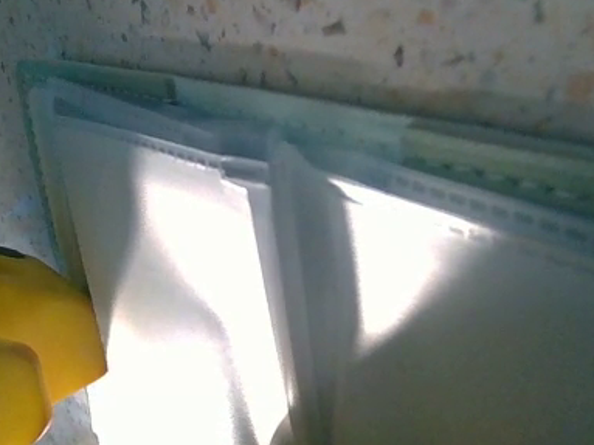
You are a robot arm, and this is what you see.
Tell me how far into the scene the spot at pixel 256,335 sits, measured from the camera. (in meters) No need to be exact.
Approximately 0.08 meters.
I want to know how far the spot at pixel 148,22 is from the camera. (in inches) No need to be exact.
Approximately 4 inches.
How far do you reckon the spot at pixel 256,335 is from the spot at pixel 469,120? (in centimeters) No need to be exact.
Approximately 4 centimeters.
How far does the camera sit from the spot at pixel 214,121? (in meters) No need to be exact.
Approximately 0.08 meters.
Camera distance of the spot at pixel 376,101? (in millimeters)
Approximately 65 millimeters.
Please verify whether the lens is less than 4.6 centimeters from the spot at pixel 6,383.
No.
